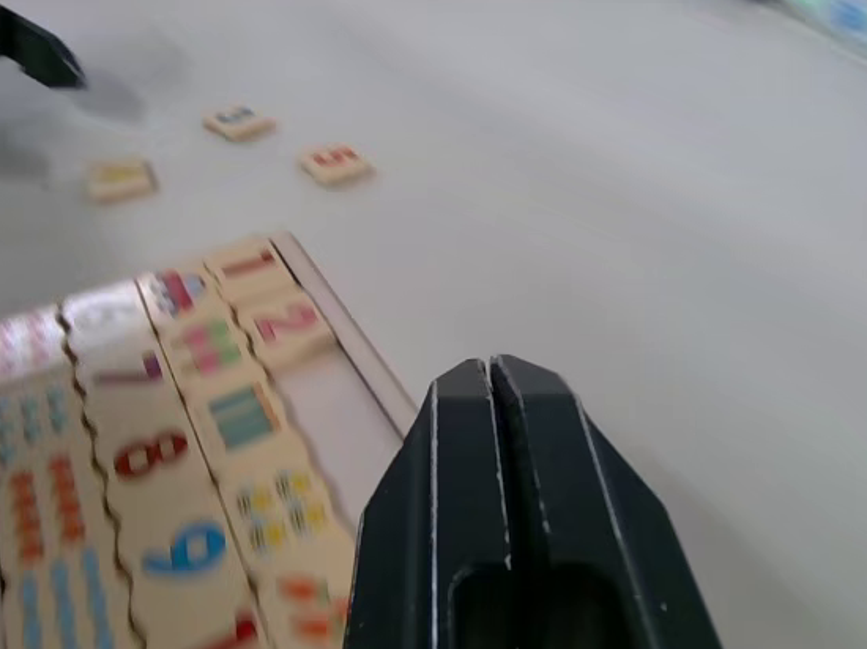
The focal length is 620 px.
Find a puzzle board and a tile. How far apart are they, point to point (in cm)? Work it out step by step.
Puzzle board: at (180, 430), depth: about 19.1 cm
Tile: at (289, 331), depth: about 22.2 cm
Offset across the image: about 4.2 cm
Depth offset = 22.2 - 19.1 = 3.1 cm
Straight-line distance = sqrt(offset across the image^2 + depth offset^2) = sqrt(4.2^2 + 3.1^2) = 5.2 cm
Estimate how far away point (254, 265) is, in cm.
24.9
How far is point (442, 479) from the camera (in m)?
0.066
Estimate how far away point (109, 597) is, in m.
0.154
